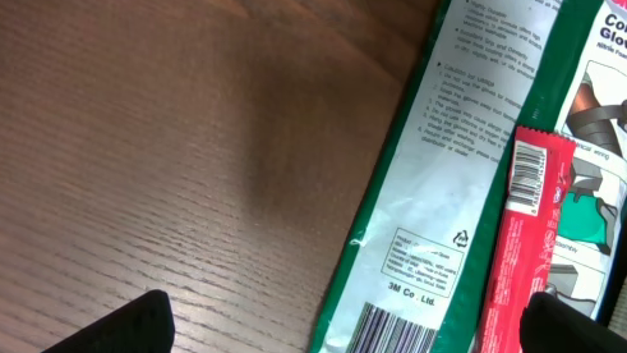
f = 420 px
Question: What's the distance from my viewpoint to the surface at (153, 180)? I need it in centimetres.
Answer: 19.5 centimetres

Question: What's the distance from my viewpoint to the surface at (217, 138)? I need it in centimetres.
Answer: 19.6 centimetres

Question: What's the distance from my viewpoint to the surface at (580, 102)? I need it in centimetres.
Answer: 19.1 centimetres

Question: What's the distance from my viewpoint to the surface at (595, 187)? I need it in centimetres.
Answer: 19.2 centimetres

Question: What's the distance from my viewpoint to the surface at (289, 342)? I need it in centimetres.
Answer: 20.1 centimetres

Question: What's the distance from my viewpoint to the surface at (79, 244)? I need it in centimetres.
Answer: 19.4 centimetres

